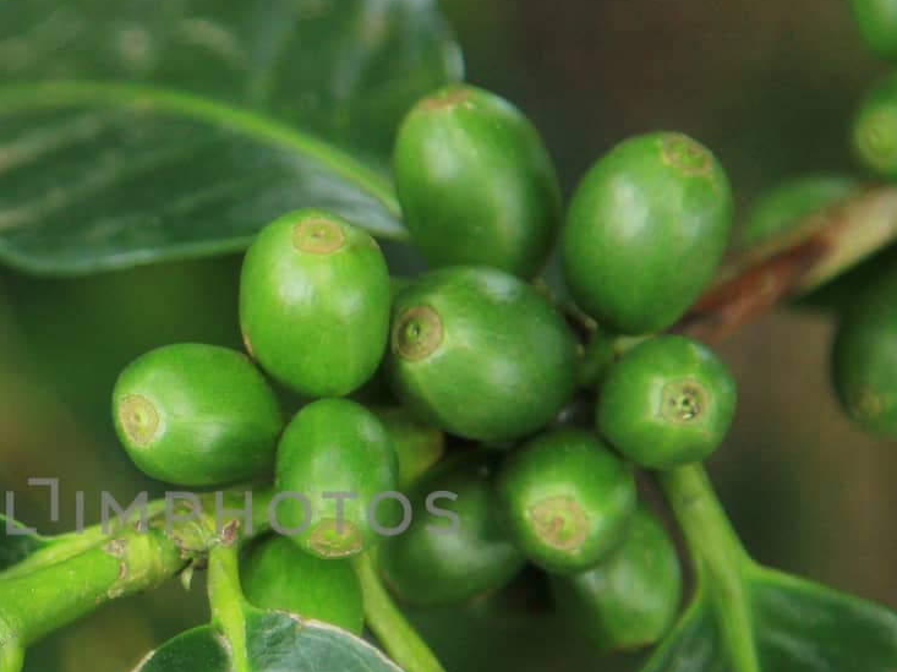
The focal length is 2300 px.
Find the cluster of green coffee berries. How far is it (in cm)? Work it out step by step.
Location: (466, 380)
Opposite edges: (149, 474), (725, 245)
Size in pixels = √((725 - 149)² + (474 - 245)²) = 620 px
Real size ≈ 4.8 cm
Depth = focal length × real size / size in pixels = 2300 × 4.8 / 620 = 17.8 cm
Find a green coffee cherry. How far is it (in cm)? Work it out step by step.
Location: (646, 230)
Opposite edges: (605, 324), (688, 137)
Size in pixels = √((688 - 605)² + (324 - 137)²) = 205 px
Real size ≈ 1.6 cm
Depth = focal length × real size / size in pixels = 2300 × 1.6 / 205 = 18.0 cm
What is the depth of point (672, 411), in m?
0.17
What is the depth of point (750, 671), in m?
0.20
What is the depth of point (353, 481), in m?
0.16
